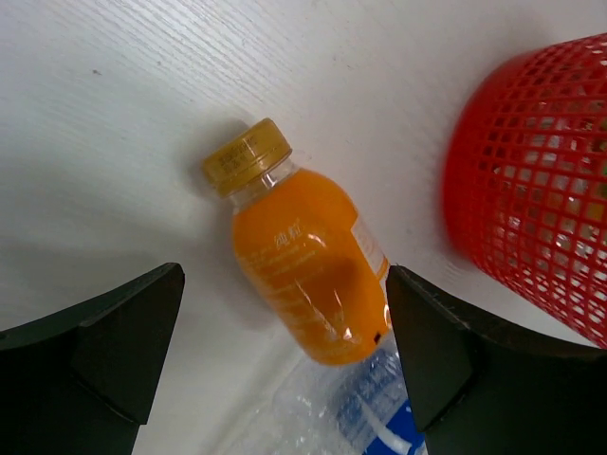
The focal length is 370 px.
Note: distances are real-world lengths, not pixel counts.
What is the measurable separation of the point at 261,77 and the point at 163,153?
6.1 centimetres

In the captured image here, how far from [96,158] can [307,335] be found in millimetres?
123

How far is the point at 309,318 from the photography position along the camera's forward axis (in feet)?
0.549

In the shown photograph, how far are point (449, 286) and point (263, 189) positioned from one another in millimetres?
217

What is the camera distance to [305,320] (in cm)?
16.9

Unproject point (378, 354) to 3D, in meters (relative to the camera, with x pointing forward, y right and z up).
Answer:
(0.274, 0.061, -0.091)

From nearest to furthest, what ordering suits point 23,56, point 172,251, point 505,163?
point 23,56, point 172,251, point 505,163

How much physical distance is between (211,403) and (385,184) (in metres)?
0.179

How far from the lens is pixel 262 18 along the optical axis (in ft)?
0.575

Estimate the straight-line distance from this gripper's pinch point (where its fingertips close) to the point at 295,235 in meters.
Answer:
0.017

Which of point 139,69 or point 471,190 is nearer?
point 139,69

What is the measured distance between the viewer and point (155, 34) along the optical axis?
15.7 centimetres

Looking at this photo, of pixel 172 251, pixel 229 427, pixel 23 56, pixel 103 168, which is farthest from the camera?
pixel 229 427

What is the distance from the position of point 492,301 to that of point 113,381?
0.352m

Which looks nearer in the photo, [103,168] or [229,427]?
[103,168]

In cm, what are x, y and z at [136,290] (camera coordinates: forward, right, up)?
(11.0, -4.8, -1.8)

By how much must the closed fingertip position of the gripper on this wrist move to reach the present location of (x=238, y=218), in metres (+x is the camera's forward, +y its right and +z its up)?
(0.019, -0.021, 0.022)

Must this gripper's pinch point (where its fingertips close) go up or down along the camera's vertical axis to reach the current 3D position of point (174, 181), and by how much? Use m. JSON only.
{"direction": "up", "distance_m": 0.041}

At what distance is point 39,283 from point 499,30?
1.017 ft

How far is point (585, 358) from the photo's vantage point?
0.152 ft

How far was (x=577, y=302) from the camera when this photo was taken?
0.207 metres

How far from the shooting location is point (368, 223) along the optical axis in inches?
9.76

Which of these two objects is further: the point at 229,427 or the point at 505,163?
the point at 229,427

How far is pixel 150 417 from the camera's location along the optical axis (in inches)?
8.49

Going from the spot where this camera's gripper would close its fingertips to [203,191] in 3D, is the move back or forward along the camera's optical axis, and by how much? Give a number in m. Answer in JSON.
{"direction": "forward", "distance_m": 0.039}

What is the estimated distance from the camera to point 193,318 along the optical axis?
208 millimetres

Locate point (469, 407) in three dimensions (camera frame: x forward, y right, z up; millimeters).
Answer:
(78, 36, -37)
